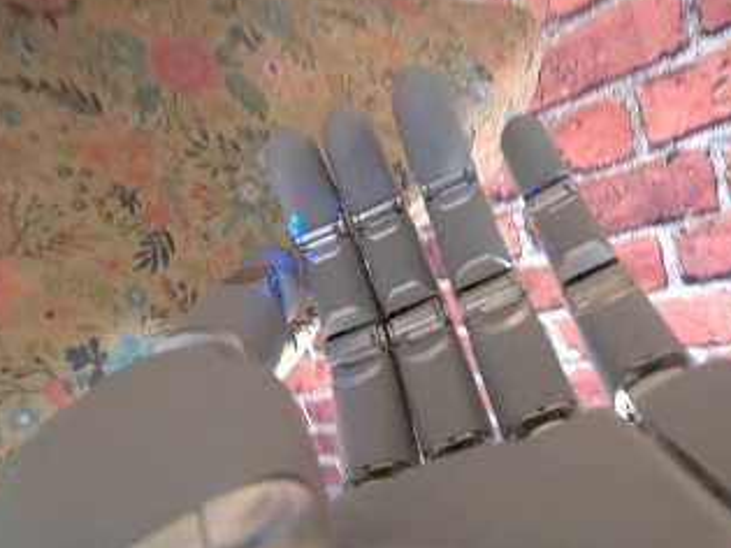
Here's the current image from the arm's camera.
Input: Find the depth of the point at (x=609, y=3).
Output: 48.8cm.
Input: camera to the point at (x=708, y=49) longer than camera to the point at (x=565, y=117)? Write 1 for yes and 0 for no.
Output: 0
Input: If you measured straight from the point at (x=637, y=166) to the point at (x=708, y=49) with a ruler, what would you get?
Output: 10.3cm.
Input: How far away does the point at (x=637, y=166) sit from the point where this was shot?
Output: 51.5cm.
Input: How far is the point at (x=692, y=340) from where the picture was taken?
Output: 53.6cm.
